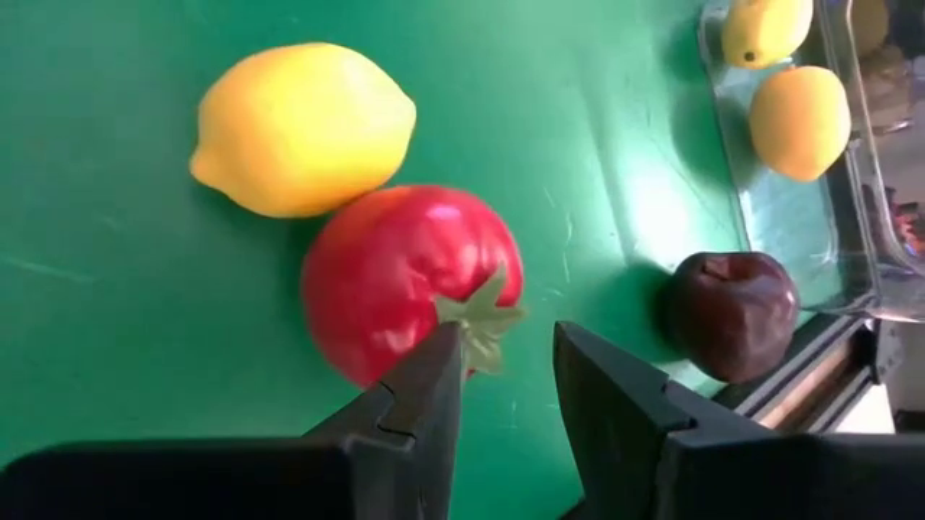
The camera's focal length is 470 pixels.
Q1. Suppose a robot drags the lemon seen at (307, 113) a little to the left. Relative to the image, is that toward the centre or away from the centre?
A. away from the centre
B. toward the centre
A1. A. away from the centre

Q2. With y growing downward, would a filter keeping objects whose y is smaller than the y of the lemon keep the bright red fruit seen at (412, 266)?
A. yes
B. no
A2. B. no

